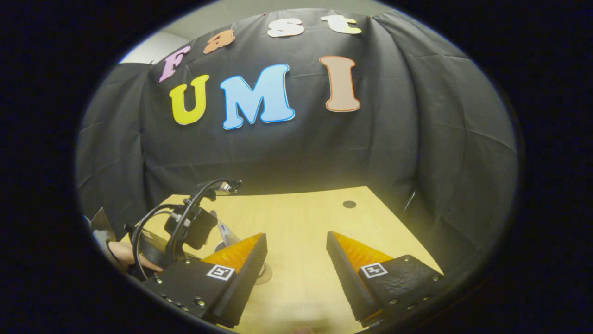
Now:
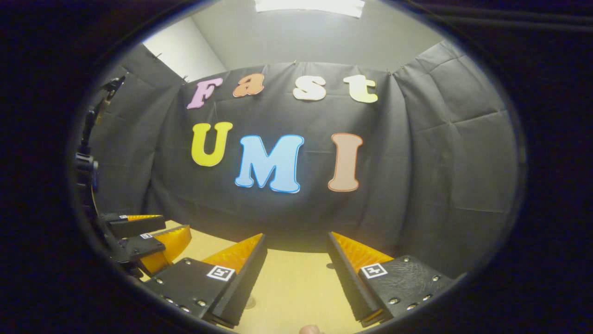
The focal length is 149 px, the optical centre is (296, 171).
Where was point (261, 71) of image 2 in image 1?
[229, 28]
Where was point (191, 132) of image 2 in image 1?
[169, 99]
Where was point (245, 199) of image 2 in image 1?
[238, 141]
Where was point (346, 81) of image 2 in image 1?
[324, 19]
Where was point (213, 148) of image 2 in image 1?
[194, 103]
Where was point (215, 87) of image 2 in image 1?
[183, 54]
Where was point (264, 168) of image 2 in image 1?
[251, 102]
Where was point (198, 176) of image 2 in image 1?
[185, 136]
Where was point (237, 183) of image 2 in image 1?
[226, 126]
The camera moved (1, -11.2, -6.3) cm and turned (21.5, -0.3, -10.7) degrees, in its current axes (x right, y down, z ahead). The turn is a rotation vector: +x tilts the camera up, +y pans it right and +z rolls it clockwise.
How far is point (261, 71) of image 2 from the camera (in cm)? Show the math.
In image 1: (229, 28)
Lens distortion: too large to triangulate
Depth by eye ≈ 84.3 cm
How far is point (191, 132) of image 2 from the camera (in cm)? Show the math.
In image 1: (169, 99)
Lens distortion: too large to triangulate
Depth by eye ≈ 78.9 cm
